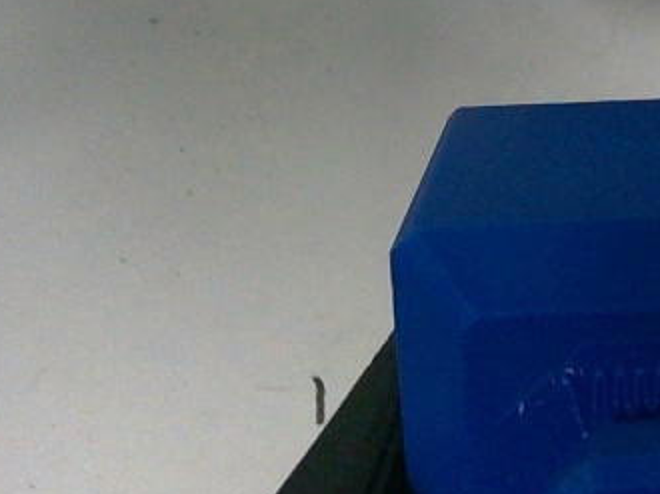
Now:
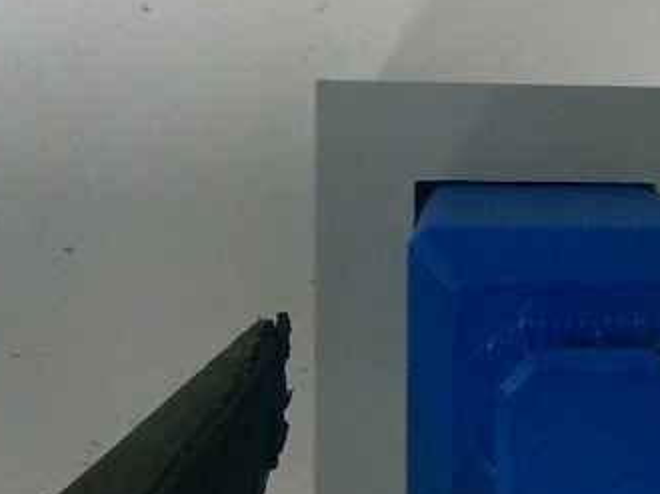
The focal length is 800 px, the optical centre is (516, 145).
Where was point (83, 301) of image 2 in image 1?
out of view
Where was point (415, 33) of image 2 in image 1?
out of view
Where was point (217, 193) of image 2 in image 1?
out of view
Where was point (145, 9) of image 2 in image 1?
out of view
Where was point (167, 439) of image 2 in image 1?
on the gripper
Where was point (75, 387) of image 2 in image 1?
out of view
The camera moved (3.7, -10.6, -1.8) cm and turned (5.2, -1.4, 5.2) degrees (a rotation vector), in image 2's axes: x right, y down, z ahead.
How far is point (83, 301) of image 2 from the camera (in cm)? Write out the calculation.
In image 1: out of view, so can't triangulate
Estimated depth ≈ 22.8 cm
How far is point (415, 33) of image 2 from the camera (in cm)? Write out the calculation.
In image 1: out of view, so can't triangulate
Estimated depth ≈ 23.4 cm
